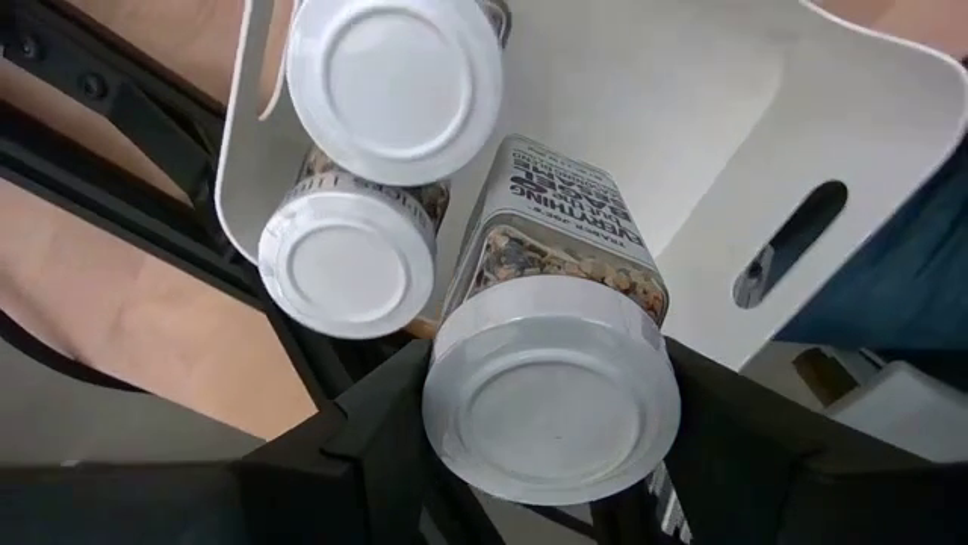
hey which is further back, the white jar lid near column 348, row 247 or the white-lidded seasoning jar near column 552, row 391 the white jar lid
the white jar lid near column 348, row 247 how wide
(Unit: centimetres) about 4.2cm
How far is the white-lidded seasoning jar near column 552, row 391 to the white jar lid near column 348, row 247? (Unit: centimetres) about 6.2cm
